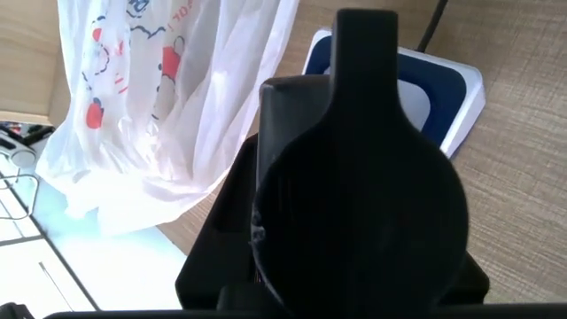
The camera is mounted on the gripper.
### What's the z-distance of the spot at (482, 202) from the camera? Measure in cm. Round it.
18 cm

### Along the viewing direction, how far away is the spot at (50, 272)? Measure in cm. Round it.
198 cm

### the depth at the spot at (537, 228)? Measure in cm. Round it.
17 cm

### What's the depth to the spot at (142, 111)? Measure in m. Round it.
0.31 m

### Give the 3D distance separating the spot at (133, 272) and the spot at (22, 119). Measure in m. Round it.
1.30 m

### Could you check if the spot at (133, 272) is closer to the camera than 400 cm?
yes

